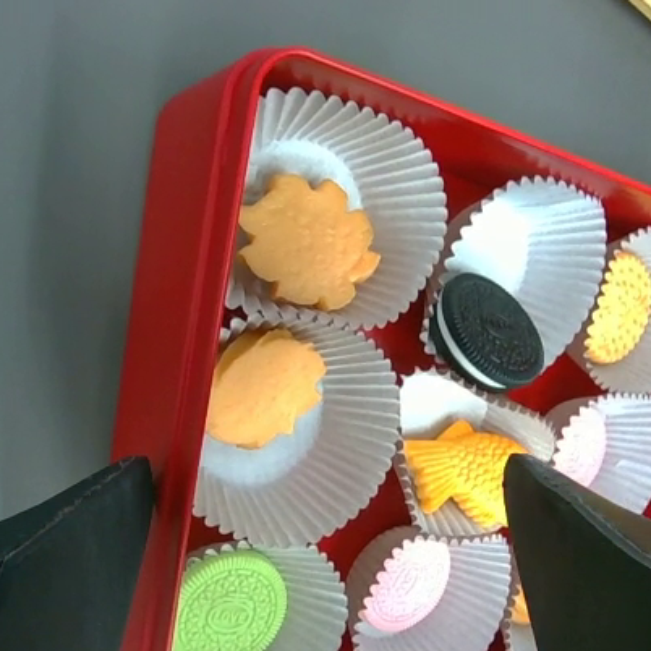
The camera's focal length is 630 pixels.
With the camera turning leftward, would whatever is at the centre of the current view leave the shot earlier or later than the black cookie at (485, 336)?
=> later
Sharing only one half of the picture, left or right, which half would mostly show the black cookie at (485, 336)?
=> right
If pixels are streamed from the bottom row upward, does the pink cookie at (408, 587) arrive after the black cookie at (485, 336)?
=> no
